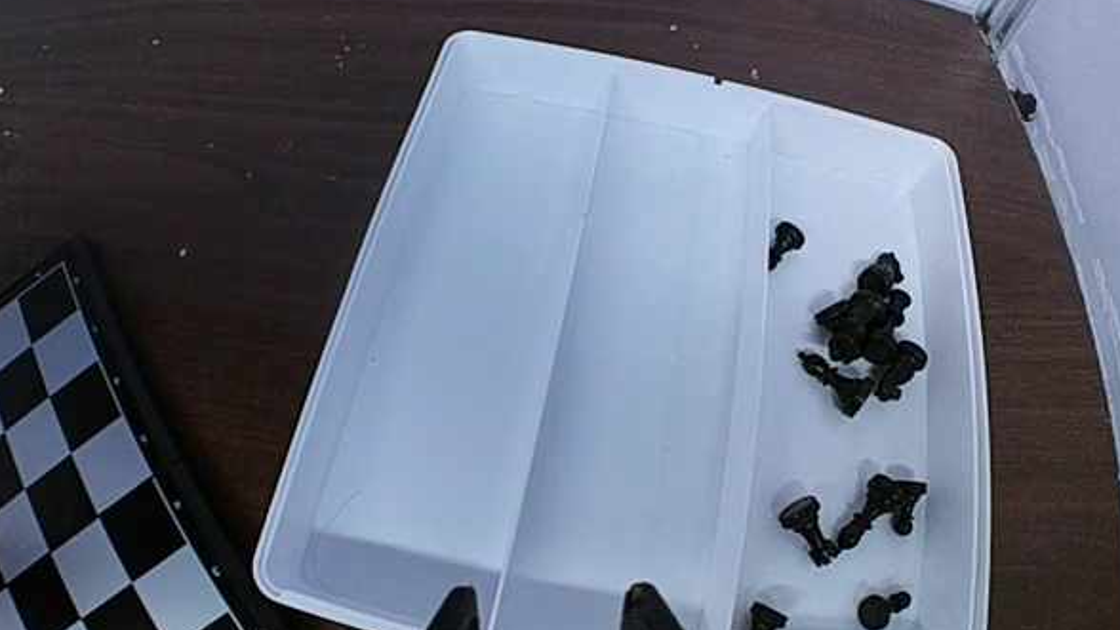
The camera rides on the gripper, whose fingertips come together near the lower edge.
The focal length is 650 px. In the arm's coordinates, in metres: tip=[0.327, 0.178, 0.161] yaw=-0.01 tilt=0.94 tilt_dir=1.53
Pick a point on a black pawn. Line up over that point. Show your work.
Black pawn: pixel (879, 608)
Spot straight below the gripper: (540, 610)
Error right in the image ≈ 0.137 m
Error up in the image ≈ -0.014 m
Image right, in the arm's axes = (cos(yaw), sin(yaw)) = (cos(-0.01), sin(-0.01)) = (1.000, -0.010)
Image up, in the arm's axes = (-sin(yaw), cos(yaw)) = (0.010, 1.000)
Move = error right * image right + error up * image up = 0.137 * (1.000, -0.010) + (-0.014) * (0.010, 1.000) = (0.137, -0.015) m
Goal = tip + move = (0.327, 0.178) + (0.137, -0.015) = (0.464, 0.163) m
Length of the move = sqrt(0.137^2 + (-0.015)^2) = 0.138 m
Lined up to begin with (within 0.02 m)? 0.138 >= 0.02, so no
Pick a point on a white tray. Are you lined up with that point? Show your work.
White tray: pixel (564, 408)
Spot straight below the gripper: (540, 610)
Error right in the image ≈ 0.011 m
Error up in the image ≈ 0.081 m
Image right, in the arm's axes = (cos(yaw), sin(yaw)) = (cos(-0.01), sin(-0.01)) = (1.000, -0.010)
Image up, in the arm's axes = (-sin(yaw), cos(yaw)) = (0.010, 1.000)
Move = error right * image right + error up * image up = 0.011 * (1.000, -0.010) + 0.081 * (0.010, 1.000) = (0.012, 0.081) m
Goal = tip + move = (0.327, 0.178) + (0.012, 0.081) = (0.339, 0.259) m
Length of the move = sqrt(0.012^2 + 0.081^2) = 0.082 m
Lined up (within 0.02 m)? 0.082 >= 0.02, so no
